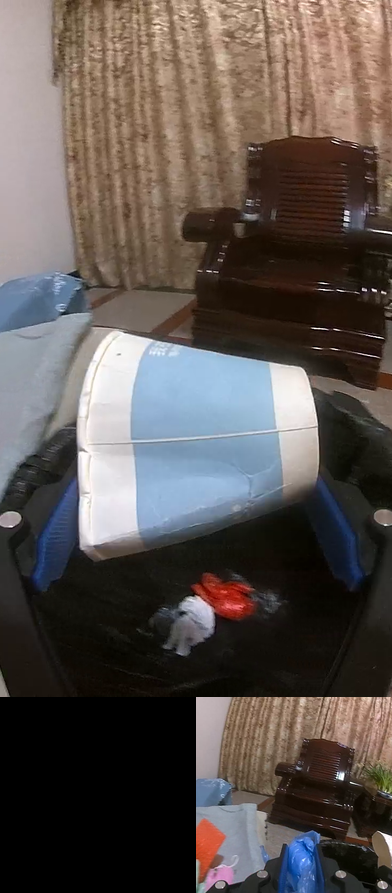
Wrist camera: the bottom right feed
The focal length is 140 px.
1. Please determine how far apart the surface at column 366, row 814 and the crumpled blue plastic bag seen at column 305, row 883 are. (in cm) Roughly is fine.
149cm.
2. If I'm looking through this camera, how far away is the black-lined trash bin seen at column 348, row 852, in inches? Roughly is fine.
14in.
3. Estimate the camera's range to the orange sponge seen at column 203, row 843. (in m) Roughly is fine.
0.21m.
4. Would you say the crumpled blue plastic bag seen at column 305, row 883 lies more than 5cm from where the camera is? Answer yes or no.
Yes.
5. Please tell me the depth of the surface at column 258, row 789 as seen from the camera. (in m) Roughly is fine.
2.30m.
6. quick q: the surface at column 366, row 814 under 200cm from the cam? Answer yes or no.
Yes.
